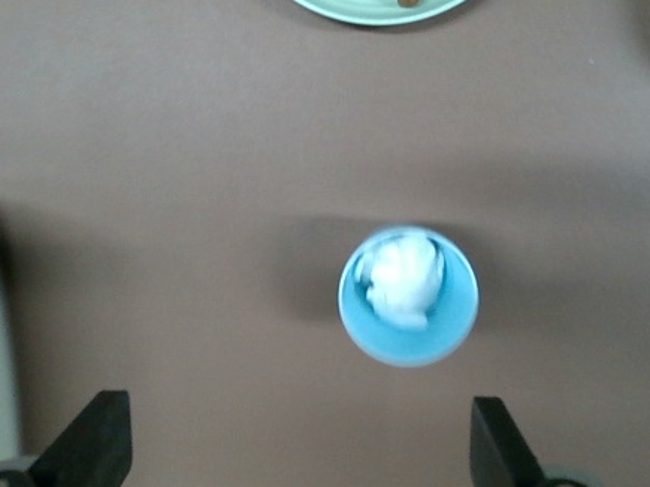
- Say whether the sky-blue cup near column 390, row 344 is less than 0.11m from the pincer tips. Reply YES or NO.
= NO
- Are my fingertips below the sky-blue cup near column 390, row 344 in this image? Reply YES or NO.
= YES
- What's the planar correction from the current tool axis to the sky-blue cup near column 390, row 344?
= right 0.042m and down 0.036m
